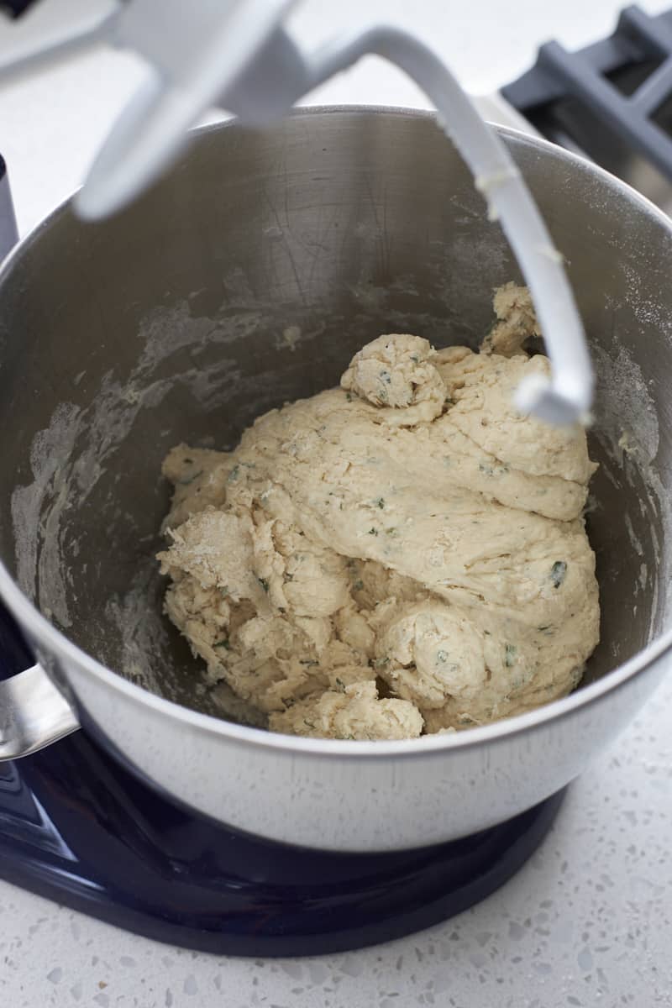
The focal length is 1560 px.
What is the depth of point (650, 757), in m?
0.574
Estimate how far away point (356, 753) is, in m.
0.411
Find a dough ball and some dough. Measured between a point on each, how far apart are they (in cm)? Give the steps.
Dough ball: at (398, 379), depth ~ 56.0 cm
Dough: at (392, 546), depth ~ 55.2 cm
Difference in the image plane ~ 6.0 cm
Depth difference = 56.0 - 55.2 = 0.8 cm
Straight-line distance = sqrt(difference in the image plane**2 + depth difference**2) = sqrt(6.0**2 + 0.8**2) = 6.1 cm
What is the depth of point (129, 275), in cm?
55.0
